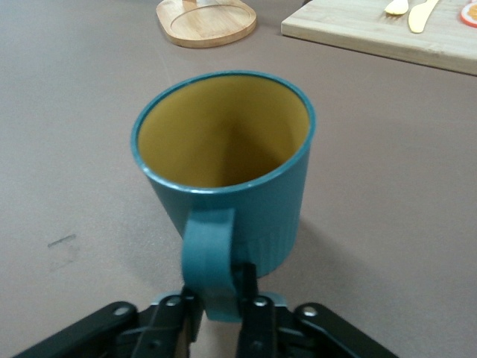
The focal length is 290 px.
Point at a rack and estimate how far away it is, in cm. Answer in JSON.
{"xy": [206, 14], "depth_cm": 44.8}
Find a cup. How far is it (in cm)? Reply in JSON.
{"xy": [227, 168], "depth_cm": 19.1}
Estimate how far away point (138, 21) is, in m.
0.486
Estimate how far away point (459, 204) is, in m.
0.200
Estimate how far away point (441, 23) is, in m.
0.338
